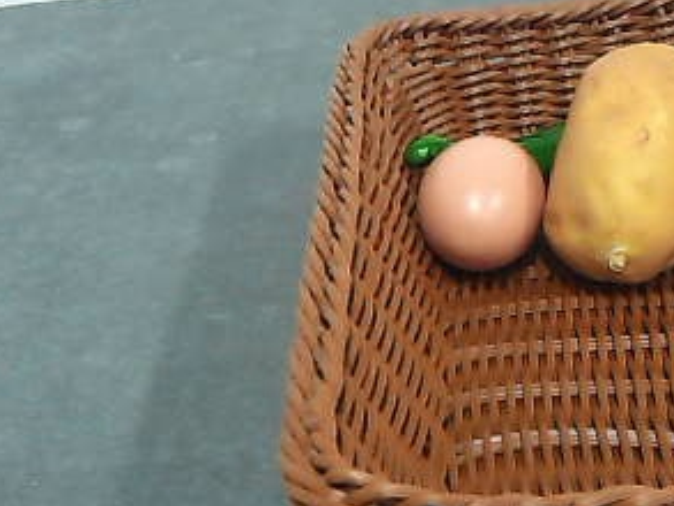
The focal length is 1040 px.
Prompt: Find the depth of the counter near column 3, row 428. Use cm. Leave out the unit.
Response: 33.9

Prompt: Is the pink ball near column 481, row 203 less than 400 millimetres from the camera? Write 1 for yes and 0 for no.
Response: 1

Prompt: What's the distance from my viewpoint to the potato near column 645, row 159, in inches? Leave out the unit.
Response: 12.0

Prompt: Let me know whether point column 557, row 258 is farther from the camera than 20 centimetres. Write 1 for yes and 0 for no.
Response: 1

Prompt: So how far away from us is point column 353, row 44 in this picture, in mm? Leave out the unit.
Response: 427

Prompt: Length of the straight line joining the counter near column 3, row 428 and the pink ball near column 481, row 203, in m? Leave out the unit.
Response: 0.169

